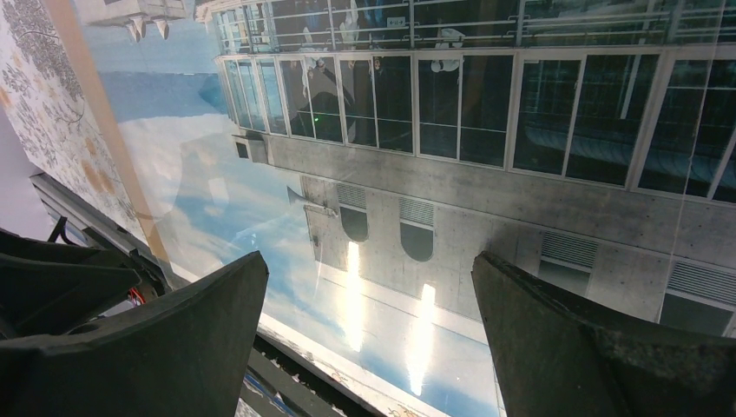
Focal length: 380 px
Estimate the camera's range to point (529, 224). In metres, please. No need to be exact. around 0.13 m
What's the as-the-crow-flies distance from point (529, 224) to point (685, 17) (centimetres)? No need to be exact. around 7 cm
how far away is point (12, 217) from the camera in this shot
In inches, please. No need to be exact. around 25 in
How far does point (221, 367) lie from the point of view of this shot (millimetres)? around 105 mm
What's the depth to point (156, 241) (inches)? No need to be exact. around 15 in
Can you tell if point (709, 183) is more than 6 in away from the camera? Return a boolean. false
